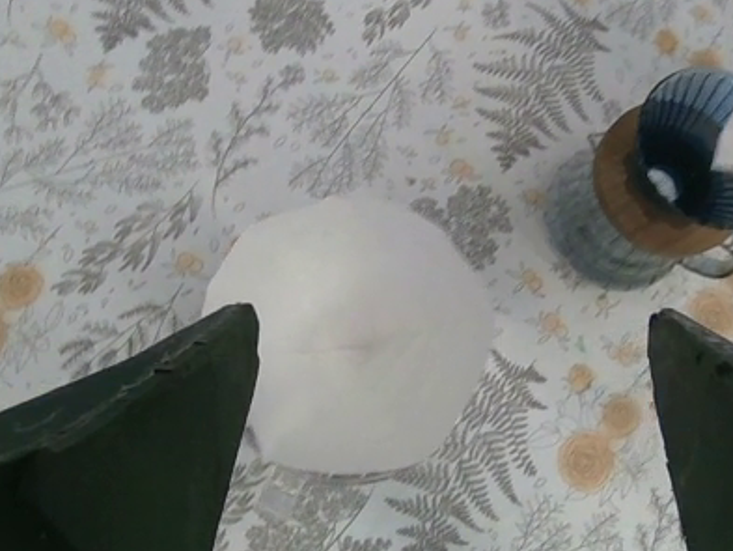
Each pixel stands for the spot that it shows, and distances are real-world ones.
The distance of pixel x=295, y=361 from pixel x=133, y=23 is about 0.367 m.
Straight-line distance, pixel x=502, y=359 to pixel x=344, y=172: 0.175 m.
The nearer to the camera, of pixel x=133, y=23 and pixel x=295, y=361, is pixel x=295, y=361.
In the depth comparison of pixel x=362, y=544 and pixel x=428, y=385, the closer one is pixel x=428, y=385.
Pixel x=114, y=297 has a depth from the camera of 0.505 m.
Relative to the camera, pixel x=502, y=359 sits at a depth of 0.509 m.
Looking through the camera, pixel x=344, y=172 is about 0.528 m away.
